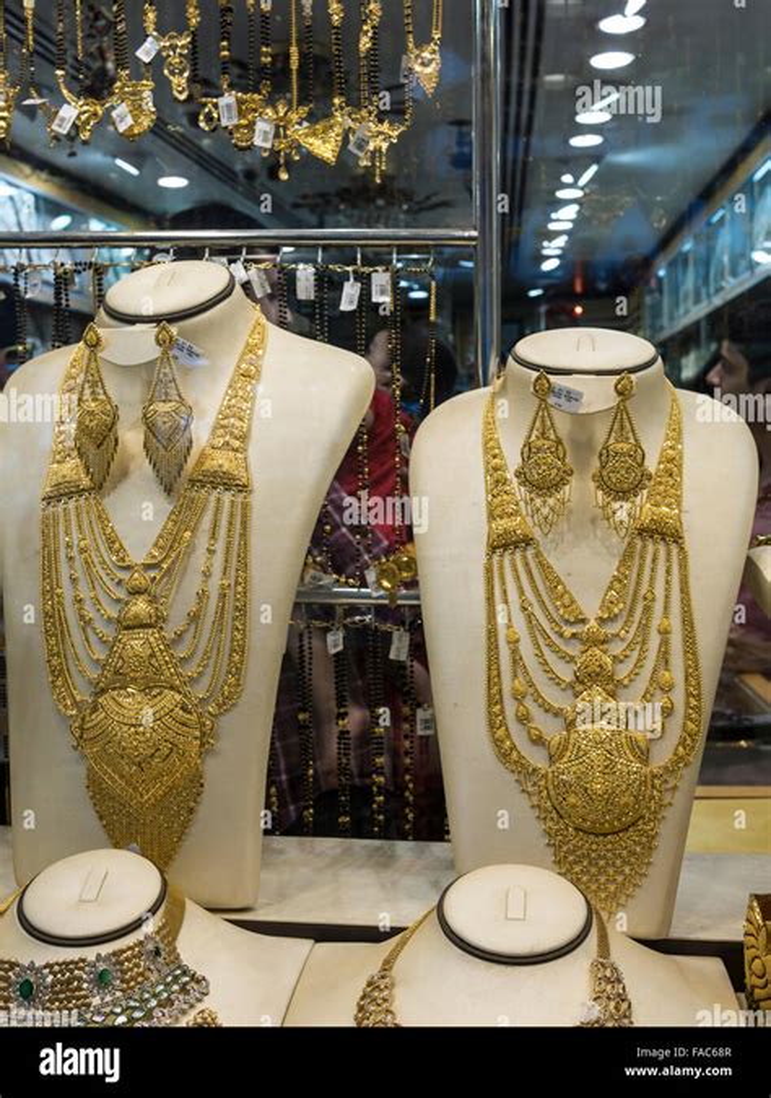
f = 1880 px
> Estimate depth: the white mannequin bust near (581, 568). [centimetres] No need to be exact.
111
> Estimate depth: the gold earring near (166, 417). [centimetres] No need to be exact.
110
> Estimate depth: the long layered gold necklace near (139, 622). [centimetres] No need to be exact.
111
